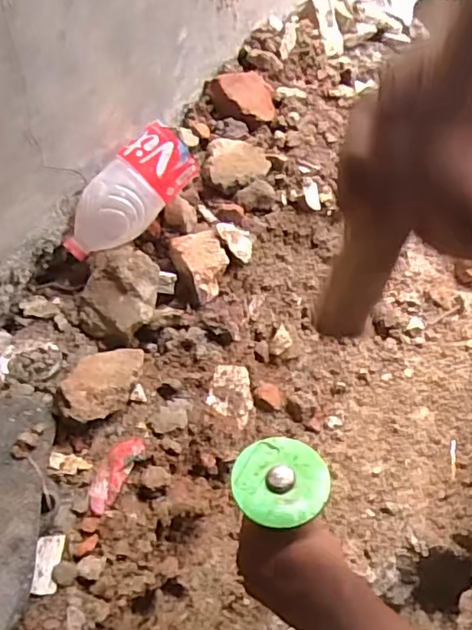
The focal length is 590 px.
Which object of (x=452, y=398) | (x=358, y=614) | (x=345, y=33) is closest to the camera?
(x=358, y=614)

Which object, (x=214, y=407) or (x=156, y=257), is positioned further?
(x=156, y=257)

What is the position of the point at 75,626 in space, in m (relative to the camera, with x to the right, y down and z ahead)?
(-0.143, 0.277, 0.518)

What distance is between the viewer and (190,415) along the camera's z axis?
2.150 ft

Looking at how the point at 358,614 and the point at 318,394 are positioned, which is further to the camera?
the point at 318,394

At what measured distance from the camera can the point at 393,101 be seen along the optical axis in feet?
0.814

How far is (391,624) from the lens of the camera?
0.356 meters

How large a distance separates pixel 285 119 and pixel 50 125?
41.6 cm

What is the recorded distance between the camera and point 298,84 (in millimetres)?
1026

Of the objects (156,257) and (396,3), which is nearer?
(156,257)

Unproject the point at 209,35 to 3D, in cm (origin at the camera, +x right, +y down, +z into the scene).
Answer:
(-4.2, -44.2, 93.4)

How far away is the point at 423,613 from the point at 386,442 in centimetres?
20.6

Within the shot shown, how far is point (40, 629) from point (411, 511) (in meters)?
0.431

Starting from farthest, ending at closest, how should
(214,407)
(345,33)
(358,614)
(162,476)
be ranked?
(345,33), (214,407), (162,476), (358,614)

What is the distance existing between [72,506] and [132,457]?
0.075 m

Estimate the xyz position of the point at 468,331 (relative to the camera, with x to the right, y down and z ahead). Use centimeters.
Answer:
(36.0, 2.6, 90.2)

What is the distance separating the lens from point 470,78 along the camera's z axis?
0.805 ft

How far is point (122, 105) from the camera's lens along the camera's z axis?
79.6 centimetres

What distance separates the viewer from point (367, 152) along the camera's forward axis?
0.262m

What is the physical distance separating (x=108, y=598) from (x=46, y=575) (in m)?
0.061

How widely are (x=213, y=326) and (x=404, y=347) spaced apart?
0.323m

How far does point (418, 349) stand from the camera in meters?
0.881

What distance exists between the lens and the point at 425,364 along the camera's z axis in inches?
33.89
